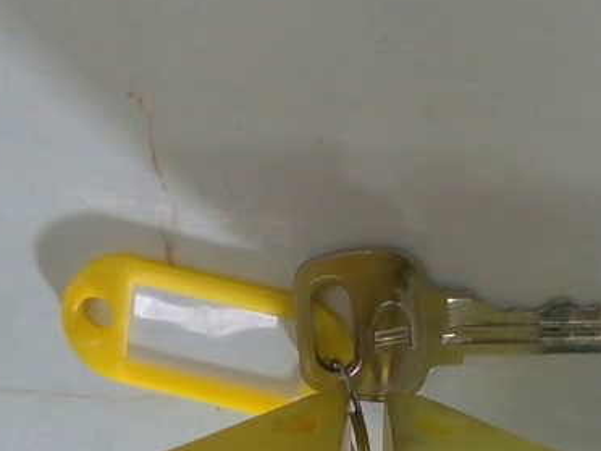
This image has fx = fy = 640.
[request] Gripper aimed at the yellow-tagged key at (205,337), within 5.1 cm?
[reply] Yes.
